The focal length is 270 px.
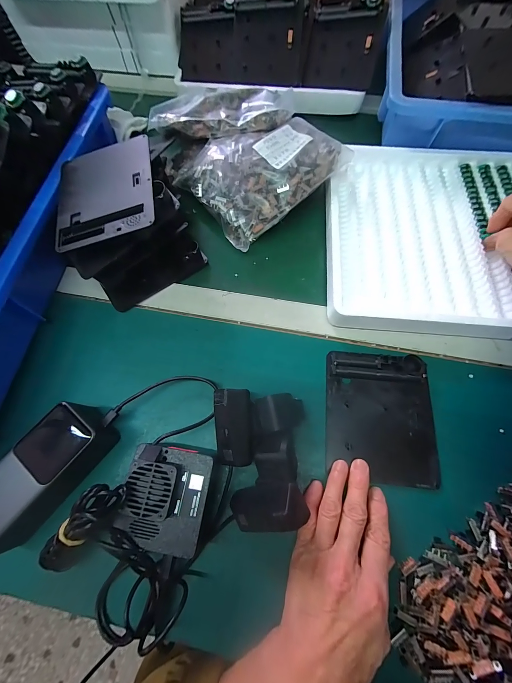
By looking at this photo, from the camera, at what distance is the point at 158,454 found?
23.1cm

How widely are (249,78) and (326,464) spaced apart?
0.604 m

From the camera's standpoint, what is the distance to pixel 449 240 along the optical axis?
34.2 centimetres

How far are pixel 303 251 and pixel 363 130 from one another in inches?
12.50

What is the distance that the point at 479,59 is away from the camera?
35.4 cm

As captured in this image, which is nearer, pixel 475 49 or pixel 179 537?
pixel 179 537

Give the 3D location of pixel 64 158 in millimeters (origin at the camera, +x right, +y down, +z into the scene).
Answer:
(-236, -226, 327)

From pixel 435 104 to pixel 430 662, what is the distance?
605mm

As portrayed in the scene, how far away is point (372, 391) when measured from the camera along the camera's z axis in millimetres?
294

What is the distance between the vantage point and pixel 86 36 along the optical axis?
500 mm

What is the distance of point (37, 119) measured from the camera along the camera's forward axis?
0.307 meters

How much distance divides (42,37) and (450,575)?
1.007 metres

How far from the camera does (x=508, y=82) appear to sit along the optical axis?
0.336m

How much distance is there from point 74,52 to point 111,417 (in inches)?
29.18

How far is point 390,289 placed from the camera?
1.026 ft

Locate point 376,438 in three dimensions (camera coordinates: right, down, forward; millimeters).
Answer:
(126, 102, 277)

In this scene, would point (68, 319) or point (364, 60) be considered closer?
point (68, 319)

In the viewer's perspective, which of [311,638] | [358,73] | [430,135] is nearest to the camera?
[311,638]

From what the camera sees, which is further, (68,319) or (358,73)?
(358,73)

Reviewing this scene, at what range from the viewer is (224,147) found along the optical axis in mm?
367

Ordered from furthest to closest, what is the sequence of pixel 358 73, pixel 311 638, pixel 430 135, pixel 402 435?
pixel 358 73 > pixel 430 135 > pixel 402 435 > pixel 311 638

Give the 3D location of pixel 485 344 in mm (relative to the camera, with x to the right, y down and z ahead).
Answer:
(267, 3, 309)

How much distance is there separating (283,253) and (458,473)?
0.320m
